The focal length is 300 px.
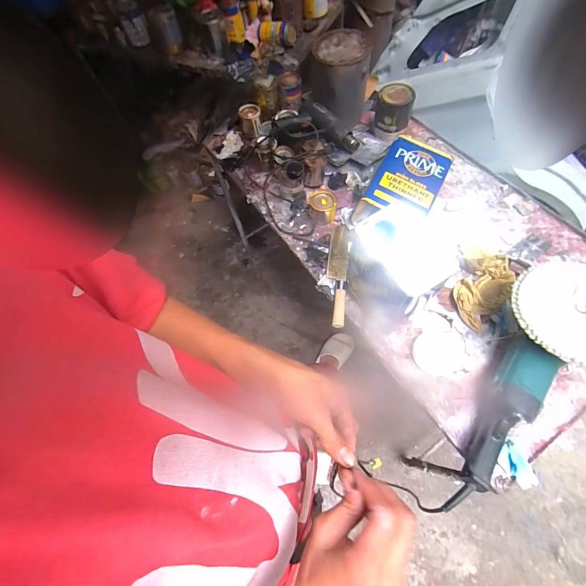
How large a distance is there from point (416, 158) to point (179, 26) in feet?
4.223

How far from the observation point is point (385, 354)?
694mm

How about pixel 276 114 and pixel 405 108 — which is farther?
pixel 276 114

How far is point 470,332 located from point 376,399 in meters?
0.704

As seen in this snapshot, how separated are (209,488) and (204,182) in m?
1.895

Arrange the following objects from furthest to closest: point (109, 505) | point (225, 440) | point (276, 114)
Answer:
point (276, 114), point (225, 440), point (109, 505)

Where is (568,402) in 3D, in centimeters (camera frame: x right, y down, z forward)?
(55.2, 21.9, 60.3)

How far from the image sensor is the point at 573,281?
563mm

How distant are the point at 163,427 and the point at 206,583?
6.87 inches

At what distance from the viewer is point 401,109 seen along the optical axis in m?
0.853

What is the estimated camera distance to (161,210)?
197.2cm

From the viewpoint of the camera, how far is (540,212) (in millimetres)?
793

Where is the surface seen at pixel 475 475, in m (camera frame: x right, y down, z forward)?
(0.306, 0.306, 0.506)

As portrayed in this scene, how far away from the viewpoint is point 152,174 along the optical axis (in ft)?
6.361

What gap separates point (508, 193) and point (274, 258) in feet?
3.524

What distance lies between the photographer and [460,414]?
0.603 m

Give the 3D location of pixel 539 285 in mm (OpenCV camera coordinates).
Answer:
(469, -14, 572)

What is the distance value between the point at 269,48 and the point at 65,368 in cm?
147.4

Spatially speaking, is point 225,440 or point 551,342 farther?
point 551,342

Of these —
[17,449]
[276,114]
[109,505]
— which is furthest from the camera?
[276,114]

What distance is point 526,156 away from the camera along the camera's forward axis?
1626 mm

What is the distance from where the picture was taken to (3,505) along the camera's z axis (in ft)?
0.453

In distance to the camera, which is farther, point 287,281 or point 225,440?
point 287,281
